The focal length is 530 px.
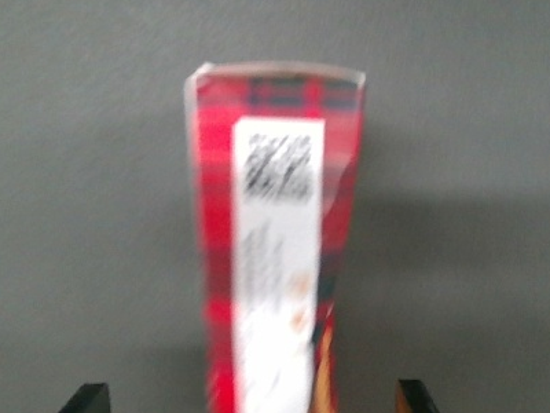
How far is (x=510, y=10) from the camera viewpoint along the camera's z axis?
214 millimetres

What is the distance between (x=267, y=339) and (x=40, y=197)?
14.3cm

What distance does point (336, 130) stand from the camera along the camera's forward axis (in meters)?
0.123

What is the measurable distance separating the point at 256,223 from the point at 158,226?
0.113 metres

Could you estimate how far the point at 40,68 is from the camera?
0.220 metres

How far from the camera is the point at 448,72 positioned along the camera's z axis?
0.714 ft

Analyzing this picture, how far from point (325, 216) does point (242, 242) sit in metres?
0.020

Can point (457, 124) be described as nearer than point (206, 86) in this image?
No

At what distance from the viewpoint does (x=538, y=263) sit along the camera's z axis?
227 millimetres

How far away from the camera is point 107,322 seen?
233 mm

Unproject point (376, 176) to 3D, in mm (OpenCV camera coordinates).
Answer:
(42, -12, 223)

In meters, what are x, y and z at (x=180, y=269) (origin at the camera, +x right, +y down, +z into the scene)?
(-0.040, 0.027, 0.230)

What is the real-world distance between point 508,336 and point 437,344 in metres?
0.031

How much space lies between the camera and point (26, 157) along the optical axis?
224 mm

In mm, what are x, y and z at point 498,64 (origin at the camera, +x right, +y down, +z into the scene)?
(92, -58, 217)

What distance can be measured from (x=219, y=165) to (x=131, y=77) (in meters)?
0.115

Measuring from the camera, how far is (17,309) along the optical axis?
0.233m

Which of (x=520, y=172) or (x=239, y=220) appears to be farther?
(x=520, y=172)

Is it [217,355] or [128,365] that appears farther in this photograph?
[128,365]

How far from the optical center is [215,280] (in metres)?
0.127
